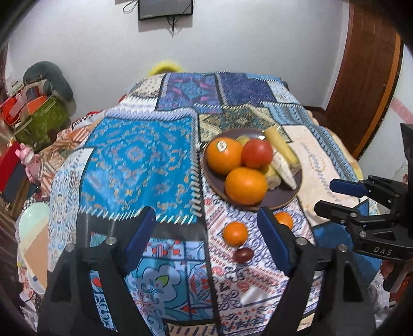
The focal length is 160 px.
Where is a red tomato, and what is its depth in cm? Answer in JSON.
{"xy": [256, 153], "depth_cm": 21.9}
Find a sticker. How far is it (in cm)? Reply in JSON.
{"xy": [221, 145], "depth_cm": 24.4}
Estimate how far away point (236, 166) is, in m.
0.243
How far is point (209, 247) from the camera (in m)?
0.195
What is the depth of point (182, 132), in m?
0.337
